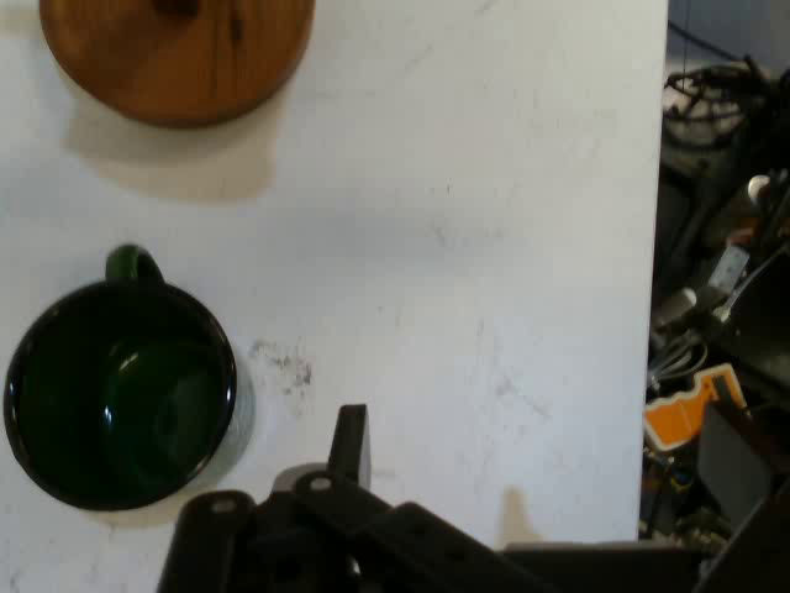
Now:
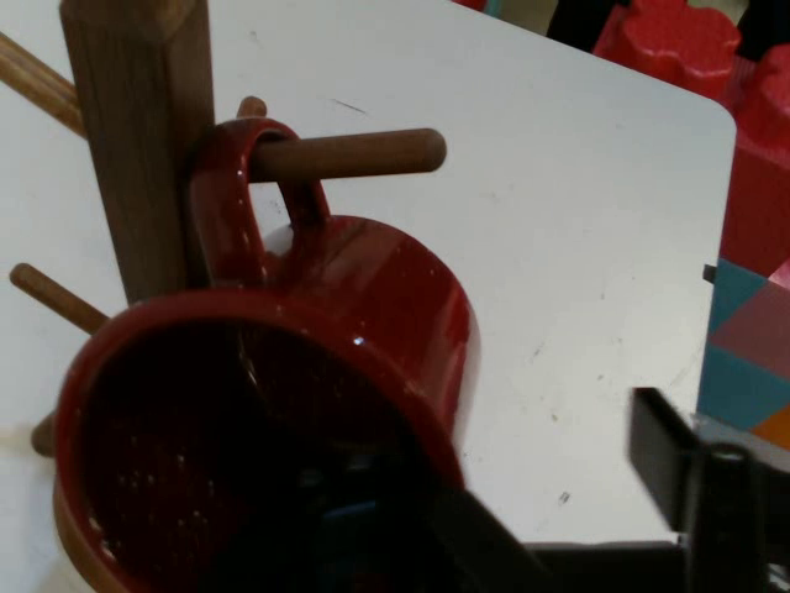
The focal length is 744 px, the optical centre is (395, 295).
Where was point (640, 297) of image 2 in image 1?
out of view
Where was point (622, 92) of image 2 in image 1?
out of view
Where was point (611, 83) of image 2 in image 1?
out of view
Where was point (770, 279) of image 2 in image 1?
out of view
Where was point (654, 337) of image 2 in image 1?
out of view
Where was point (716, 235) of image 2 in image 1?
out of view
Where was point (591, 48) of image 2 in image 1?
out of view
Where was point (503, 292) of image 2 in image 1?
out of view
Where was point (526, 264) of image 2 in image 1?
out of view
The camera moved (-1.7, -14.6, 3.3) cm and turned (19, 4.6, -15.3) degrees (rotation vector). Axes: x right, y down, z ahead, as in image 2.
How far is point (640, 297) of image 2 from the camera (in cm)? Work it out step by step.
Same point in image 1: out of view, so can't triangulate
Estimated depth ≈ 52.2 cm
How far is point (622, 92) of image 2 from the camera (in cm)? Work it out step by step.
Same point in image 1: out of view, so can't triangulate
Estimated depth ≈ 63.1 cm
